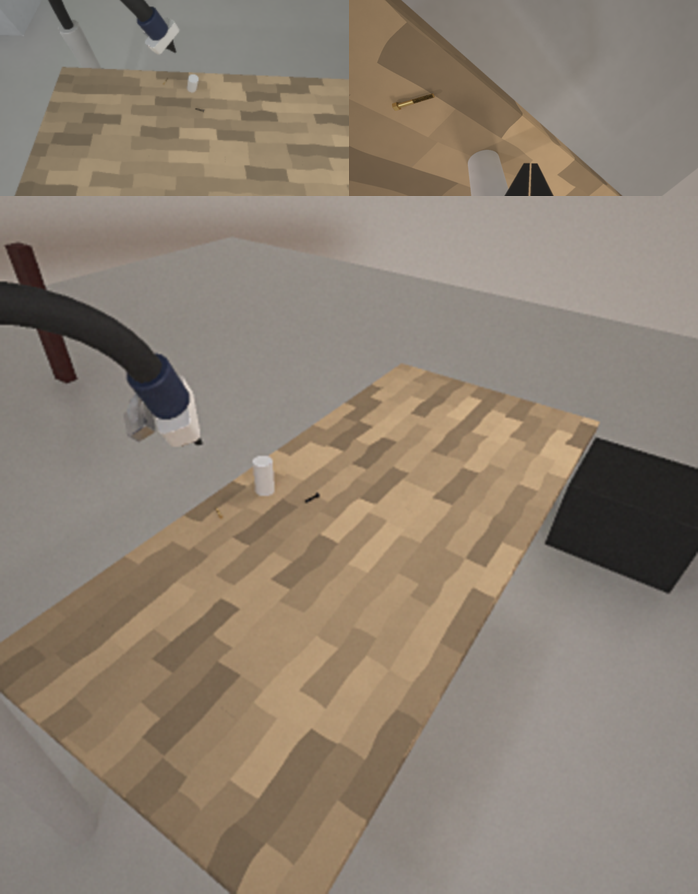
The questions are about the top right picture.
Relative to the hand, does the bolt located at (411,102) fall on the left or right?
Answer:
left
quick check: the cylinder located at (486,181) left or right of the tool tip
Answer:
left
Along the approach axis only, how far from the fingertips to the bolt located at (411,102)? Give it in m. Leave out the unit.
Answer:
0.072
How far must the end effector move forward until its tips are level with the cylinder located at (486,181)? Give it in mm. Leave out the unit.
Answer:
75
